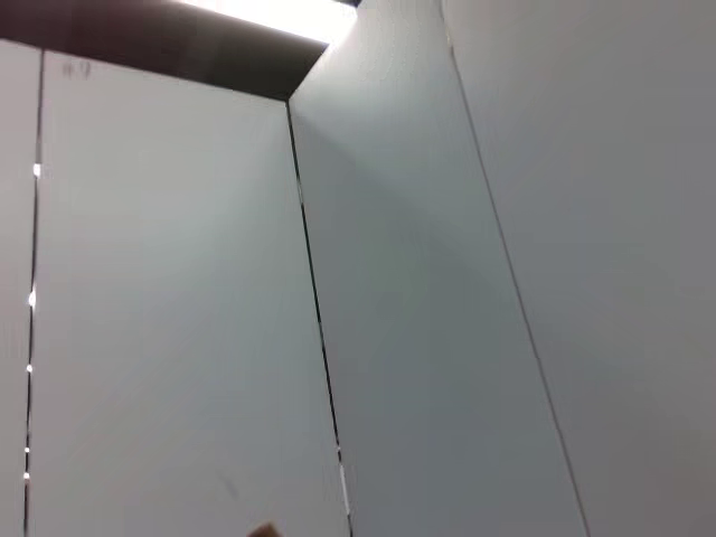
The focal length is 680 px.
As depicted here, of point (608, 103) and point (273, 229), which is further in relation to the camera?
point (273, 229)

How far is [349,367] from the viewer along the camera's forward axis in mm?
936

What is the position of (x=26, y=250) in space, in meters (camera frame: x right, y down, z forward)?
(-0.425, -0.025, 0.856)

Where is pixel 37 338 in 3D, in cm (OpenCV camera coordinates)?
(-39.4, 8.2, 82.2)

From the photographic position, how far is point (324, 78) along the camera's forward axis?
3.474 ft

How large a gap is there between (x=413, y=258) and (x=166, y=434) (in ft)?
1.233

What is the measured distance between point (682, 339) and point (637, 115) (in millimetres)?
183

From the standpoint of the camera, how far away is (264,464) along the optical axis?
0.886 meters

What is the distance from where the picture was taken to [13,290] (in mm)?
831

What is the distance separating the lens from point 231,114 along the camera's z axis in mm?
1082

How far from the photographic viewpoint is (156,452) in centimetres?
83.2

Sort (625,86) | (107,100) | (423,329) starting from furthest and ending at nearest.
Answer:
(107,100) > (423,329) > (625,86)

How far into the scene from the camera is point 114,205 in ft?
3.054

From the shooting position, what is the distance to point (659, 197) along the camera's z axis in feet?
1.735

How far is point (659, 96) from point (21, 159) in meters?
0.772

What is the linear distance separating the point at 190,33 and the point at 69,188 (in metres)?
1.840

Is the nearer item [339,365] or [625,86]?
[625,86]

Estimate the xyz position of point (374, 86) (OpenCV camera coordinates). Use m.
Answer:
(0.012, -0.250, 0.926)

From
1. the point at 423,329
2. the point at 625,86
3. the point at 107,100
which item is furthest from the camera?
the point at 107,100

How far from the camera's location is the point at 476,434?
711 millimetres

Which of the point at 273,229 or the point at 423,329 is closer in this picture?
the point at 423,329

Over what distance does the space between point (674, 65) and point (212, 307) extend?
644 mm

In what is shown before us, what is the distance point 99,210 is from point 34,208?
0.255ft
